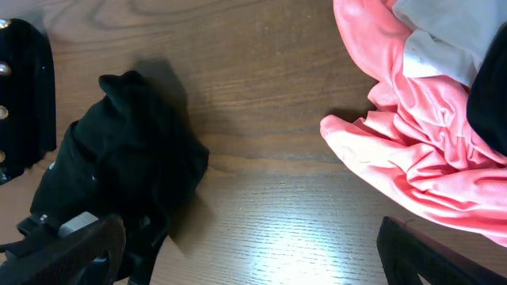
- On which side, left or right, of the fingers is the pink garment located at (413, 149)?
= right
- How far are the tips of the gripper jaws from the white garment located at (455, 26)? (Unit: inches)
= 8.0
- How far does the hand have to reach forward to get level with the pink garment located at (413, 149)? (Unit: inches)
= 4.5
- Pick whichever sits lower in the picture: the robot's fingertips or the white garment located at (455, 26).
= the robot's fingertips
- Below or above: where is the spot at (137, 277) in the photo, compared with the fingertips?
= below
